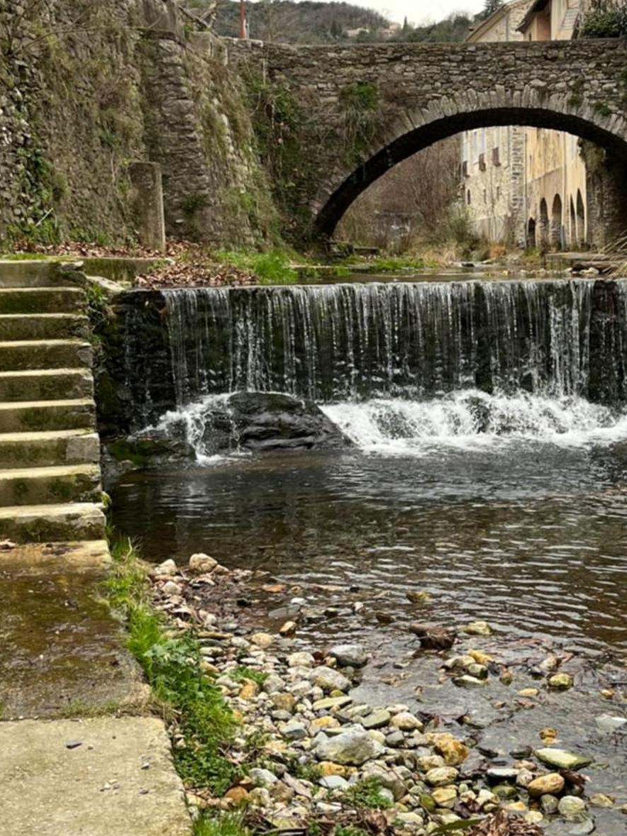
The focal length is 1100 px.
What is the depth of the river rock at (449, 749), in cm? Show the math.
Edge pixels: (430, 734), (460, 765)
Real size ≈ 13.5 cm
Size in the image = √((460 − 430)² + (765 − 734)²) = 43 px
Depth = focal length × real size / size in the image = 1100 × 13.5 / 43 = 345.3 cm
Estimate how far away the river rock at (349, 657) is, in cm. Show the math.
Edge pixels: (328, 654), (370, 658)
Real size ≈ 16.2 cm
Size in the image = √((370 − 328)² + (658 − 654)²) = 42 px
Depth = focal length × real size / size in the image = 1100 × 16.2 / 42 = 424.3 cm
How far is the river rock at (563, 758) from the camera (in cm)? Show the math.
Edge pixels: (535, 751), (589, 765)
Real size ≈ 17.1 cm
Size in the image = √((589 − 535)² + (765 − 751)²) = 56 px
Depth = focal length × real size / size in the image = 1100 × 17.1 / 56 = 335.9 cm
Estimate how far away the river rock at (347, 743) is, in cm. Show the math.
Edge pixels: (315, 757), (379, 742)
Real size ≈ 20.0 cm
Size in the image = √((379 − 315)² + (757 − 742)²) = 66 px
Depth = focal length × real size / size in the image = 1100 × 20.0 / 66 = 333.3 cm
